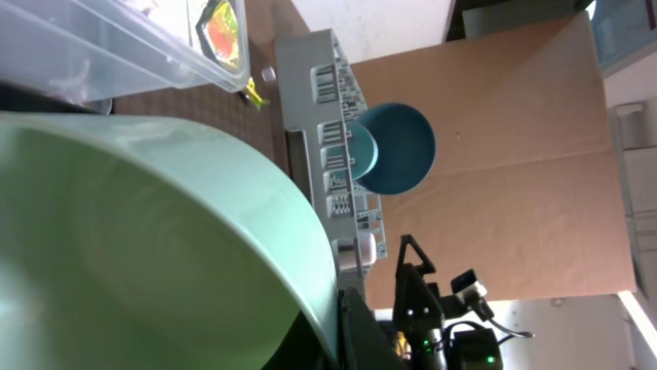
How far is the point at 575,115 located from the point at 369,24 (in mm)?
664

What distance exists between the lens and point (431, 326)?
1.479 feet

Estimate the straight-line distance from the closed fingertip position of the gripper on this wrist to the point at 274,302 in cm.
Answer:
3.2

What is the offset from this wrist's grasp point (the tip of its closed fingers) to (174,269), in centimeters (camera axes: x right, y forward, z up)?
(-5.9, 3.1, 0.1)

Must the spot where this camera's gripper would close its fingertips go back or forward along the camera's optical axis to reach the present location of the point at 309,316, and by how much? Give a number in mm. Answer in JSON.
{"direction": "back", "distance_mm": 32}

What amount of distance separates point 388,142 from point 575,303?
2.79 metres

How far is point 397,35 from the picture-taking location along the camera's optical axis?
1.01 m

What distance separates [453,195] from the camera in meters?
1.04

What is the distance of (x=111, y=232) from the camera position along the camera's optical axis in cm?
12.0

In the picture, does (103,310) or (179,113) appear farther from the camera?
(179,113)

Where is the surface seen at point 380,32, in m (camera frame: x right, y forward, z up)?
(0.142, 0.975, 0.447)

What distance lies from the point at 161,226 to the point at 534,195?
1099 millimetres

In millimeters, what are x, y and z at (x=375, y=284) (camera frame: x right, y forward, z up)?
(143, 1098, -327)

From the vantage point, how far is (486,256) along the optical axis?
1.02m

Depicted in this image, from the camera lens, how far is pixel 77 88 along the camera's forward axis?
166 mm

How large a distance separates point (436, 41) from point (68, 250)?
3.869 ft

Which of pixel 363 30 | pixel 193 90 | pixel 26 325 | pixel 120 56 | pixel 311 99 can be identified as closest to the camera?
pixel 26 325

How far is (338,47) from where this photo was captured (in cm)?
60.2

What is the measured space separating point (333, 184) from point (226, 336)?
41.7 cm

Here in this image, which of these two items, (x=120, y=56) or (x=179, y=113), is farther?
(x=179, y=113)

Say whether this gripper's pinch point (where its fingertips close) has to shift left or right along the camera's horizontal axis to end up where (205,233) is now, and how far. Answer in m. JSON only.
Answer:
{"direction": "left", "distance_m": 0.044}

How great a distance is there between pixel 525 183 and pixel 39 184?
44.20 inches

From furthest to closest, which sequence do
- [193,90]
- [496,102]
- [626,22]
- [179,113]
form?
[626,22] > [496,102] > [193,90] > [179,113]

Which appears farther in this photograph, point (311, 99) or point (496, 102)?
point (496, 102)

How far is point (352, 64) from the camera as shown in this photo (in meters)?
1.15

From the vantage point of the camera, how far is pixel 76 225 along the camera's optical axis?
114 millimetres

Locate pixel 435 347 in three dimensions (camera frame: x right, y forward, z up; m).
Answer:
(0.152, 0.483, -0.238)
